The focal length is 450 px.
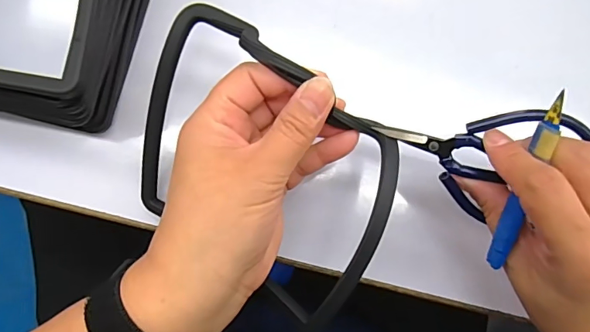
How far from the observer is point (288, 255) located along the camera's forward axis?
31.8 cm

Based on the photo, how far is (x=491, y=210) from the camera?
0.249m

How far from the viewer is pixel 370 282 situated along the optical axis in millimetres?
319

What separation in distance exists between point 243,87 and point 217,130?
0.027 metres

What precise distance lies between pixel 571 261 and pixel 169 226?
0.613 feet

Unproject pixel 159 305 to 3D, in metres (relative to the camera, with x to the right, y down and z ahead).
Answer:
(-0.062, 0.064, 0.206)

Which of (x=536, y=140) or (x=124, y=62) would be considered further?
(x=124, y=62)

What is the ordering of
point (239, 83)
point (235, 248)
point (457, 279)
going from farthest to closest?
point (457, 279)
point (239, 83)
point (235, 248)

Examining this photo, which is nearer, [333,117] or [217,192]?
[217,192]

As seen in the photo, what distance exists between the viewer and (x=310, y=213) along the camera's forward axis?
0.327 metres

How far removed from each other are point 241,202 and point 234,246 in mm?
21

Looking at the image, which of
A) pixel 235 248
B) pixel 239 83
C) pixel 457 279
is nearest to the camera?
pixel 235 248

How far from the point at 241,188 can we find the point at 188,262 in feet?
0.138

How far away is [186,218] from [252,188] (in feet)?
0.114

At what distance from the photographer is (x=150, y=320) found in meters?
0.207

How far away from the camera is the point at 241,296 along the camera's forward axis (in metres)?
0.231

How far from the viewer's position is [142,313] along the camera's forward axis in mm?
207

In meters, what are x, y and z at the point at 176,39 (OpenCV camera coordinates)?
(-0.067, -0.071, 0.254)

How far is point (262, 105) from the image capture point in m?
0.257

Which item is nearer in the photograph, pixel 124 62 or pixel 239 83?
pixel 239 83

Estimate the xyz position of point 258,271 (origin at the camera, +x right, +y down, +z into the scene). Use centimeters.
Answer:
(-1.9, 5.4, 23.1)

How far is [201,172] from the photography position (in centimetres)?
21.6

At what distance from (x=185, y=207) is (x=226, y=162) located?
0.095 feet
